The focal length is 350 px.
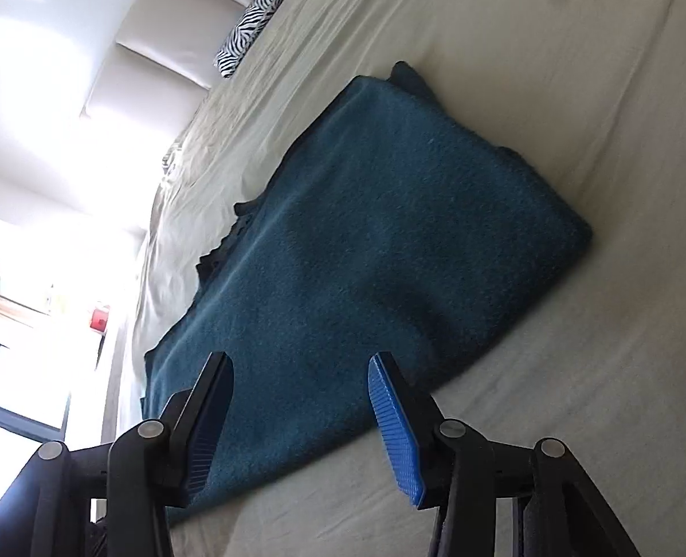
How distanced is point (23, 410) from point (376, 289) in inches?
112.39

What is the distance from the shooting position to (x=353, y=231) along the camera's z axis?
22.2 centimetres

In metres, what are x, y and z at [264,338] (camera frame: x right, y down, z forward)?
(-0.058, 0.045, 0.257)

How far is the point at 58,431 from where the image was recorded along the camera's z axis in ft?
5.850

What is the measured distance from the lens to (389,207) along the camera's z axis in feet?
0.665

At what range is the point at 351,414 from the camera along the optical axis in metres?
0.173

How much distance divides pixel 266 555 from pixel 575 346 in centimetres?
22.1

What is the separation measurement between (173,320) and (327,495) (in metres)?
0.392

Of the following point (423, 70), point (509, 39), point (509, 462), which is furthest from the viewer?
point (423, 70)

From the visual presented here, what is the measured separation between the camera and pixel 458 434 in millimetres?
78

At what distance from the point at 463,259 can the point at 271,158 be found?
308mm

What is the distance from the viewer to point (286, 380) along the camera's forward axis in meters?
0.221

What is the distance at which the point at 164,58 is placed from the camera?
1369 millimetres

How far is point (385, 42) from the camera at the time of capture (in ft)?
0.932

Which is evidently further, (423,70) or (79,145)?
(79,145)

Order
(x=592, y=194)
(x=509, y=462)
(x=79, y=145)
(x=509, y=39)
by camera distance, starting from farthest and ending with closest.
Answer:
(x=79, y=145), (x=509, y=39), (x=592, y=194), (x=509, y=462)

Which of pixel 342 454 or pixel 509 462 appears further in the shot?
pixel 342 454

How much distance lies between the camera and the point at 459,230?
15.8 centimetres

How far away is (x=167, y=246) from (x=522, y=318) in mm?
795

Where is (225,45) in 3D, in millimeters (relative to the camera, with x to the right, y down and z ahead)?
(-486, -1026, 1257)

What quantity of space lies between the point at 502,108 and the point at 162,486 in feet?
0.675

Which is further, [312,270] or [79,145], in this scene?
[79,145]

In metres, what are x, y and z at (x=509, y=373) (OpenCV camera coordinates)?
(0.063, 0.035, 0.119)
